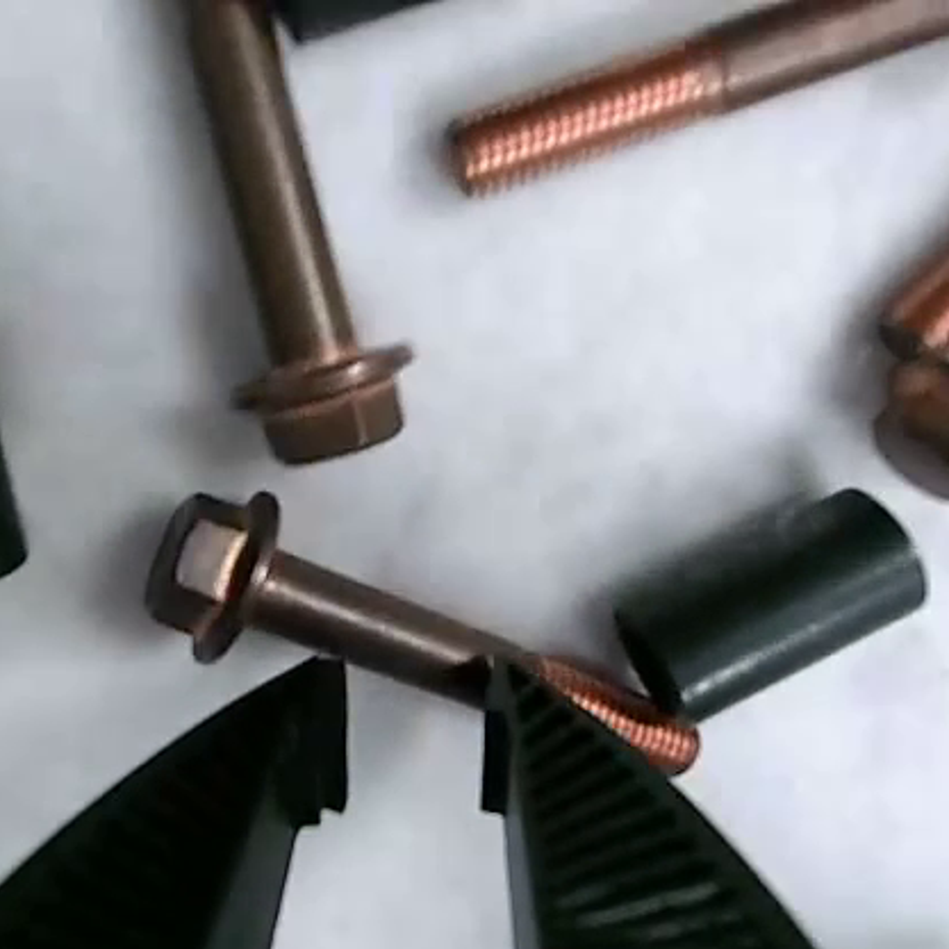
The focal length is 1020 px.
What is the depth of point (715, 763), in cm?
14.2
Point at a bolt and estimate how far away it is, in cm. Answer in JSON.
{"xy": [351, 611], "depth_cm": 12.1}
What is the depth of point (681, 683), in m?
0.123
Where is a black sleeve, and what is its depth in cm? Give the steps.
Pixel: (770, 597)
Edge pixels: (636, 669), (905, 530)
Size in the image = √((905 − 636)² + (669 − 530)²) = 303 px
True size ≈ 3.6 cm
Depth = focal length × true size ÷ size in the image = 1020 × 3.6 ÷ 303 = 12.1 cm
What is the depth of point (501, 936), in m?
0.143
